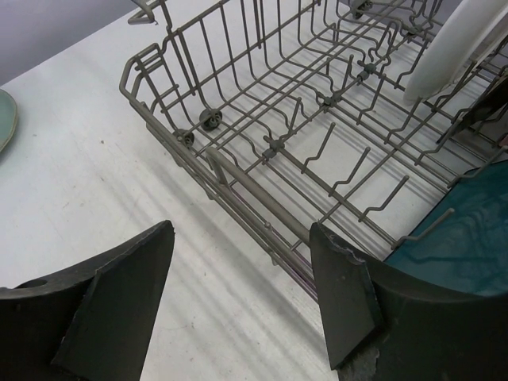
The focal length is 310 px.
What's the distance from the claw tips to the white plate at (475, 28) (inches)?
roughly 11in
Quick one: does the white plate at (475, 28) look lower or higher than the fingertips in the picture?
higher
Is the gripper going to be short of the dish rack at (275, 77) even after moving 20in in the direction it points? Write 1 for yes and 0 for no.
0
